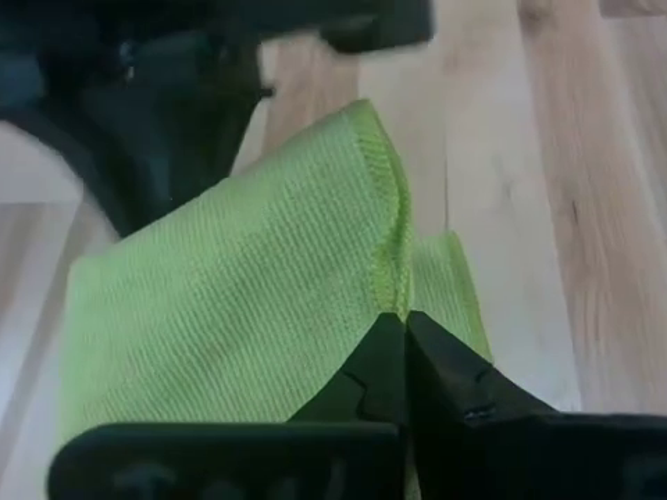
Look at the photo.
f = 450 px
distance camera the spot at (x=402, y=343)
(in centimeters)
8.7 centimeters
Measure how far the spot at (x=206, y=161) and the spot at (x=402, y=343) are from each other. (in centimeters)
10.0 centimeters
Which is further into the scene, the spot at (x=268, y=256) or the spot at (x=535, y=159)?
the spot at (x=535, y=159)
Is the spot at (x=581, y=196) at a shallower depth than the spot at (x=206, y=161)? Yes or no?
no
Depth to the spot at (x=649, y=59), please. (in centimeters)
21.9 centimeters
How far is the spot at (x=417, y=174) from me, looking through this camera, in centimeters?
20.6 centimeters
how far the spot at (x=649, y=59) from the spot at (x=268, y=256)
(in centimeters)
22.2 centimeters
